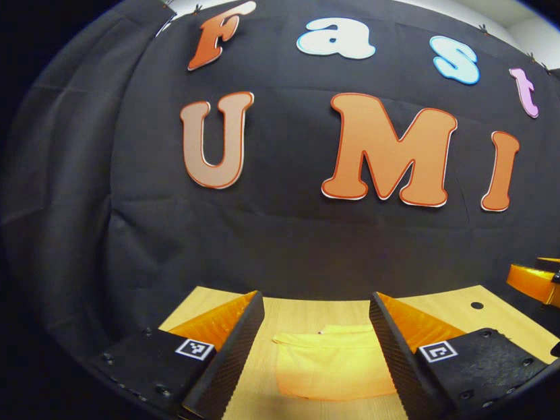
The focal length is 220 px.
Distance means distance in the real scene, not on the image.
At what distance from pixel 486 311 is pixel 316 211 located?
0.711m

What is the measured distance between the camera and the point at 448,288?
0.564 meters

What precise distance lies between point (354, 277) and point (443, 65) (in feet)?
2.636

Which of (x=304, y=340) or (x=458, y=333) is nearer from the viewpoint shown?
(x=458, y=333)

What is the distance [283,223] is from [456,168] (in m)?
0.507

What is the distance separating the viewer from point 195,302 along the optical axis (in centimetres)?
59.7

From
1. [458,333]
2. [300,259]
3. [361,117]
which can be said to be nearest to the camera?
[458,333]

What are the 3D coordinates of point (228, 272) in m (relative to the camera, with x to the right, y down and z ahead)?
(-0.156, 0.204, 0.600)

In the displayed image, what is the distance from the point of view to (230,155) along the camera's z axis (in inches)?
20.00

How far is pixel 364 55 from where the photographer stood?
1.309 ft

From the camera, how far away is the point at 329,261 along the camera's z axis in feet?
1.861

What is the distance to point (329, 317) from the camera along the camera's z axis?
21.50 inches

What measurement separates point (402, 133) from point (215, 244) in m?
0.595

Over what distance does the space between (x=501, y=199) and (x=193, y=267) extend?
1.011 metres

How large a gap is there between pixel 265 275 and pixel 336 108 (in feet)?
1.762

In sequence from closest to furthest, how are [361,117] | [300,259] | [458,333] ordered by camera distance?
[458,333], [361,117], [300,259]

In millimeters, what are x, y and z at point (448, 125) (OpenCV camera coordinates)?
(441, -264, 406)

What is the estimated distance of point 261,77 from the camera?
45.2cm

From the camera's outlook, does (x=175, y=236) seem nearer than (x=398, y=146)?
No

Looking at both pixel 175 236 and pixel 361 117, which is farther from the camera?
pixel 175 236

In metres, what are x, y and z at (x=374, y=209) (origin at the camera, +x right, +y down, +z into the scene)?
(0.240, -0.001, 0.513)

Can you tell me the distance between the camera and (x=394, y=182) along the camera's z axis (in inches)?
18.60

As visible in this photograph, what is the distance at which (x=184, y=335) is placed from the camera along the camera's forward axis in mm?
80
